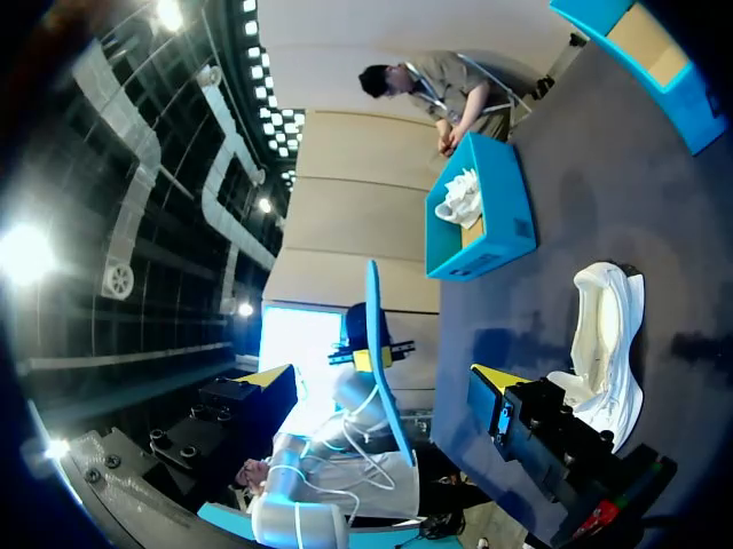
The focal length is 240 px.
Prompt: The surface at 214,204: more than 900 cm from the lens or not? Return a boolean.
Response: False

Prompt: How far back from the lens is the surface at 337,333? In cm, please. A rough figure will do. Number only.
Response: 186

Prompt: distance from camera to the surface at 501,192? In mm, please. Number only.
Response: 456

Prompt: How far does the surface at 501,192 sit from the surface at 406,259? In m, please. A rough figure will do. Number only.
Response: 2.04

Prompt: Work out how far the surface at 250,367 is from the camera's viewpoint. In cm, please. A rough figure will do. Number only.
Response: 548

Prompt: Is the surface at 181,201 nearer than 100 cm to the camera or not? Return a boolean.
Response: False

